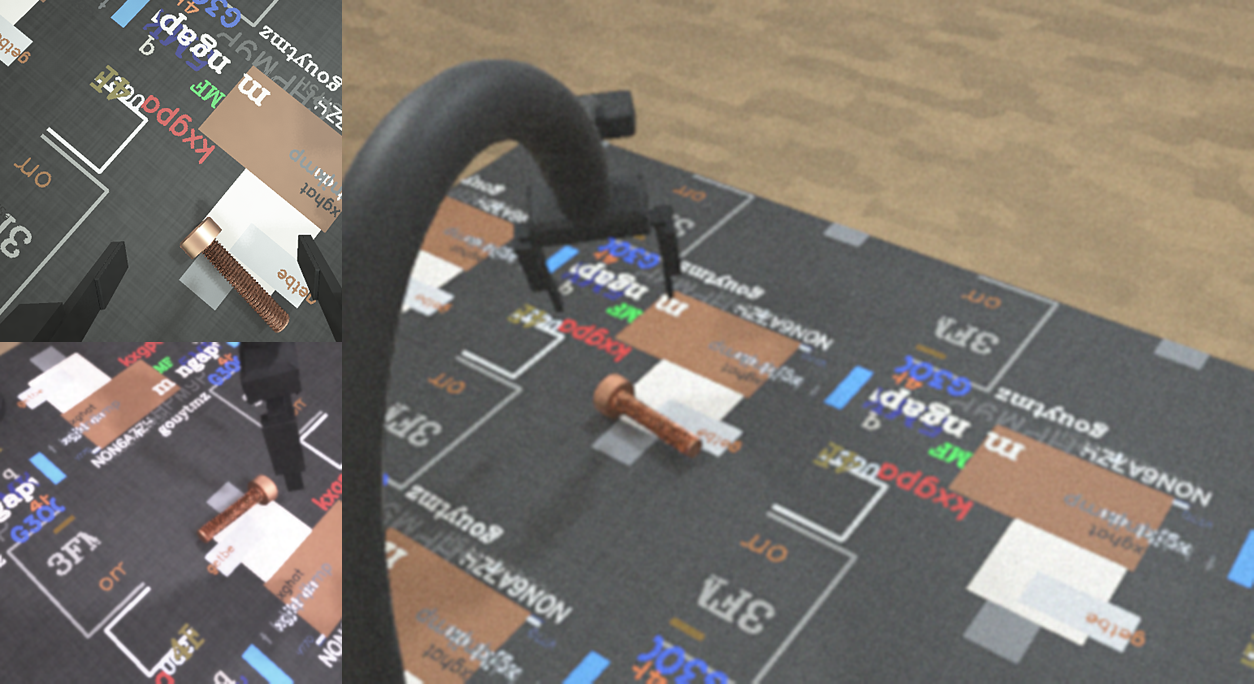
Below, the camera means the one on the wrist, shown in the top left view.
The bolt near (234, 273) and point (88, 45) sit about 28 centimetres from each other.
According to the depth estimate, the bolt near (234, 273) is 24 centimetres from the camera.
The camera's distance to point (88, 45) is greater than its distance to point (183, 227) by 4 centimetres.
